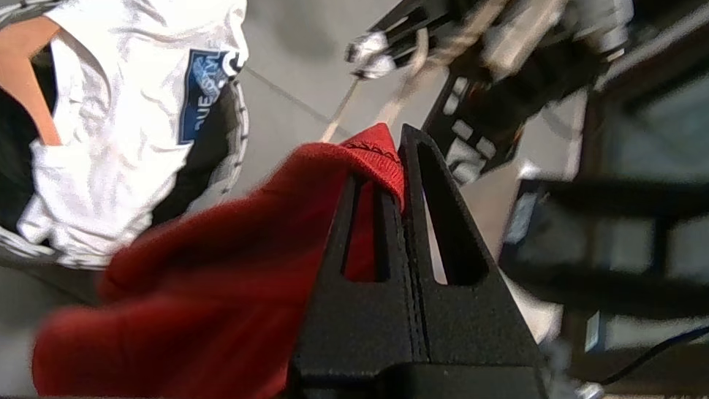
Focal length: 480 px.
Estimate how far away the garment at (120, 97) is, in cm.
61.8
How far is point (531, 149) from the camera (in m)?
1.585
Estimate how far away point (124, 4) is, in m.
0.647
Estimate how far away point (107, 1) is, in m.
0.643
